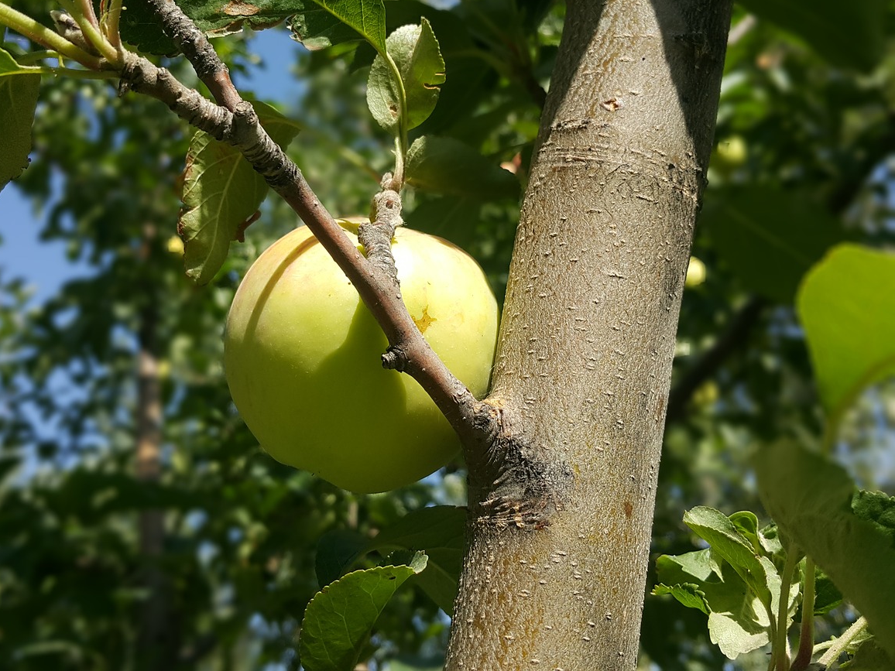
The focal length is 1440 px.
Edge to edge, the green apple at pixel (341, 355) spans 2.7 in.
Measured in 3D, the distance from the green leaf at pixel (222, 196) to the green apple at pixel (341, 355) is 2.4 in.
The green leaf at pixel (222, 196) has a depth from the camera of 15.3 in.
